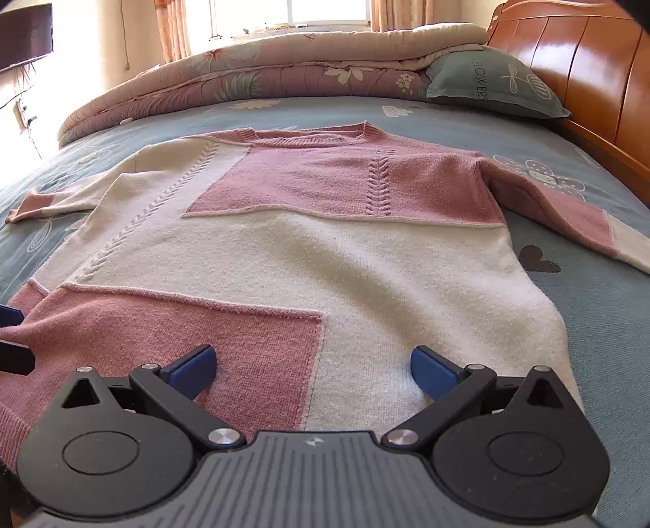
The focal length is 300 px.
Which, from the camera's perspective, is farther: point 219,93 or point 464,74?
point 219,93

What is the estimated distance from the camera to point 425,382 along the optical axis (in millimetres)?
119

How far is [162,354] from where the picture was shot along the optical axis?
0.148m

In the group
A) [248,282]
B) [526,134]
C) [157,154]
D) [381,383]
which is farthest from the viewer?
[526,134]

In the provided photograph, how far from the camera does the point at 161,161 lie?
0.366 meters

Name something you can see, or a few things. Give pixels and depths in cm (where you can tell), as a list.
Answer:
- green pillow (488,85): 58.8 cm
- wooden headboard (589,73)
- rolled pink quilt (264,81): 81.0 cm

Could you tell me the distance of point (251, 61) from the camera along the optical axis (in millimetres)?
783

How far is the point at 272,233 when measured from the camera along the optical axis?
220mm

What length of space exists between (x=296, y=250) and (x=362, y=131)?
0.309 meters

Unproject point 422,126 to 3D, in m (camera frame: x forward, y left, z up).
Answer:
(0.494, -0.203, 0.289)

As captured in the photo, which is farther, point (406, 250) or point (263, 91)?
point (263, 91)

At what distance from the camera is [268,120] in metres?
0.556

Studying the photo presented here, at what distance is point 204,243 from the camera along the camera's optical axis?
22.4cm

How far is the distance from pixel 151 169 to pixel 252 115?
1.129ft

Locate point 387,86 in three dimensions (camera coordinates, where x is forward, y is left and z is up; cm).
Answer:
(75.4, -21.8, 57.4)

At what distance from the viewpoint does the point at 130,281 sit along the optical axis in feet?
0.636

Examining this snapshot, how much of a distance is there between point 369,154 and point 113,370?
0.340m

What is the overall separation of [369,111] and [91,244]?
59.5 cm
